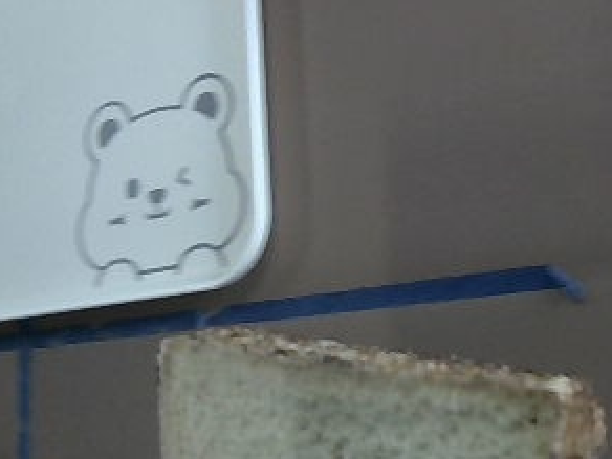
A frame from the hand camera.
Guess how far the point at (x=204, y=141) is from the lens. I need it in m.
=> ~0.488 m
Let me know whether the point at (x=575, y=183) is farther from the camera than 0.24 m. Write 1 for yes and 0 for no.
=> 1
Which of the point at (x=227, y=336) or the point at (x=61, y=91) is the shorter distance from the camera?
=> the point at (x=227, y=336)
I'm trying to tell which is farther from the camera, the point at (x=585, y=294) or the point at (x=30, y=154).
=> the point at (x=30, y=154)
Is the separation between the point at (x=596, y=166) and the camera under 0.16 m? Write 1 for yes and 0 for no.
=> 0
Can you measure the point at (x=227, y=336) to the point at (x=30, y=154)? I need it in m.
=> ~0.398 m
